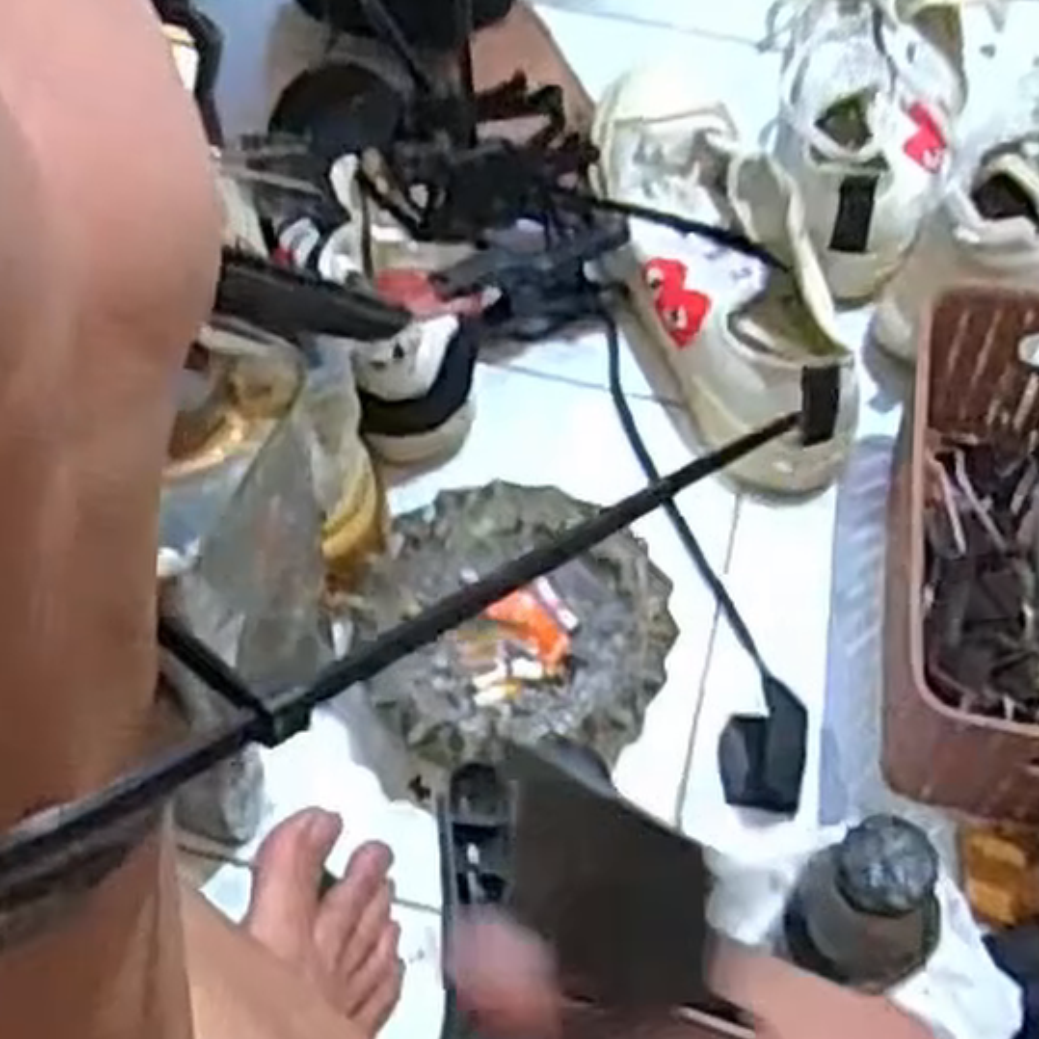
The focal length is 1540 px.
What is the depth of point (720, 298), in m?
0.785
